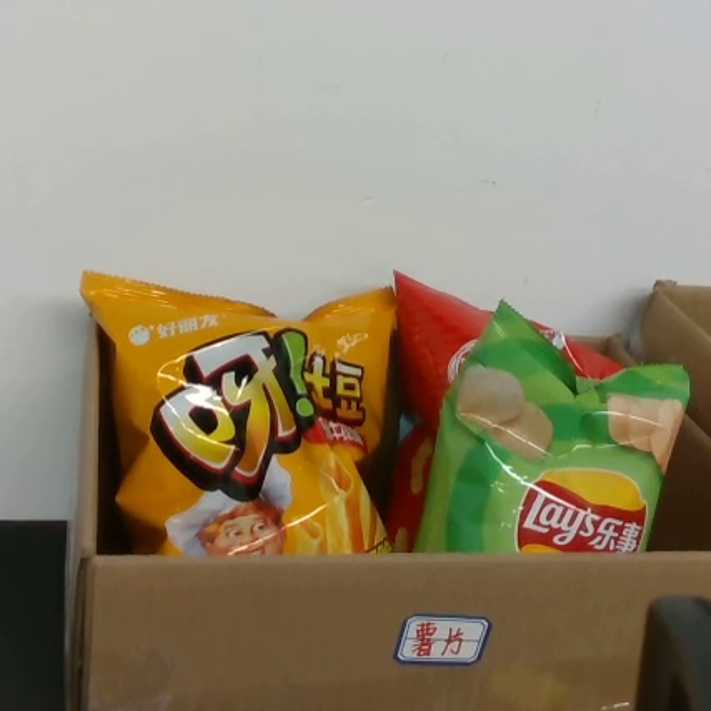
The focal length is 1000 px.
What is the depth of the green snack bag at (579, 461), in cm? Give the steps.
True size ≈ 11.0 cm
Edge pixels: (439, 421), (660, 485)
Size in pixels = sqrt((660 - 439)^2 + (485 - 421)^2) = 230 px
Distance from the camera = focal length * true size / size in pixels = 1000 * 11.0 / 230 = 47.8 cm
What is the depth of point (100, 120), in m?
0.518
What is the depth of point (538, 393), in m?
0.458
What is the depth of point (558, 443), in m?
0.465
